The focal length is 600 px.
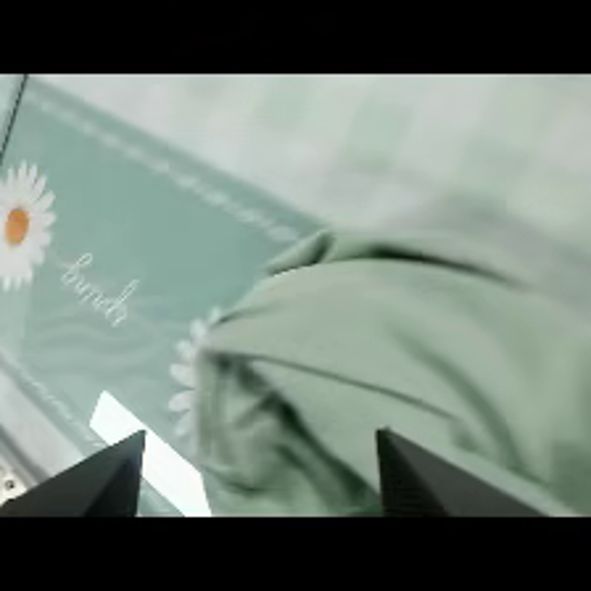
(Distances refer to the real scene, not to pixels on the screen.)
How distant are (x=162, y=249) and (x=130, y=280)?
0.045 m

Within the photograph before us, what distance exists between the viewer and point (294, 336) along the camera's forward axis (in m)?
0.352

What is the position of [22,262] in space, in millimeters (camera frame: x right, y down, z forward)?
(-234, -66, 606)

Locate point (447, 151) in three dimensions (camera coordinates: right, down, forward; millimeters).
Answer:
(109, -101, 347)

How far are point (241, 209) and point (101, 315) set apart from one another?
0.173 meters

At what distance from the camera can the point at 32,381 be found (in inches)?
23.34

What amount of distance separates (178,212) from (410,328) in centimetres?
22.5

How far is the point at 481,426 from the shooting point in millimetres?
315

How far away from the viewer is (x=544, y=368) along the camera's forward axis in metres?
0.311

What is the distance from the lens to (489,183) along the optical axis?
1.090ft

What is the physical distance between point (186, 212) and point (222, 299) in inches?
3.09

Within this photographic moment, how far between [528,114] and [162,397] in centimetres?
32.2

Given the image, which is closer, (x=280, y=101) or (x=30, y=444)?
(x=280, y=101)

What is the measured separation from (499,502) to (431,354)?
0.191 meters

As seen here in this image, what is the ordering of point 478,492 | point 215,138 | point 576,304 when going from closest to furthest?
point 478,492, point 576,304, point 215,138

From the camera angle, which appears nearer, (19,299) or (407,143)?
(407,143)

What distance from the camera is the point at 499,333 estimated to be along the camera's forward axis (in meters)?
0.319

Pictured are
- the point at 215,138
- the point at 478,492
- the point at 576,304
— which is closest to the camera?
the point at 478,492

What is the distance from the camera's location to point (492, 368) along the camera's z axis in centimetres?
31.7

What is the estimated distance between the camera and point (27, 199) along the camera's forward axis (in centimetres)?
60.0

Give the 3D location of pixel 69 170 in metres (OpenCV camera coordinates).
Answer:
(-0.173, -0.146, 0.560)

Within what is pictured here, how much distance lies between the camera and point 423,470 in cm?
15.9

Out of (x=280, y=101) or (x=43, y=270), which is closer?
(x=280, y=101)
